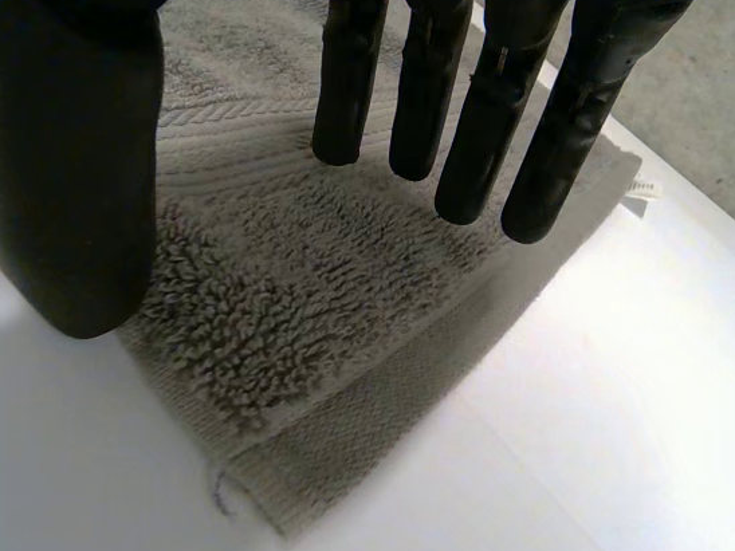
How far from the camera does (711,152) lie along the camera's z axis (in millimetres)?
545

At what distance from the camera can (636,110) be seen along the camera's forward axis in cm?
57.0

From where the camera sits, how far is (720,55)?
1.698ft

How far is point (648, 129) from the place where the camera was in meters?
0.569

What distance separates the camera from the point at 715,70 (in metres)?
0.523

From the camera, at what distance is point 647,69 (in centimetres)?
55.3

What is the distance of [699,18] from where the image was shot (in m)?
0.518
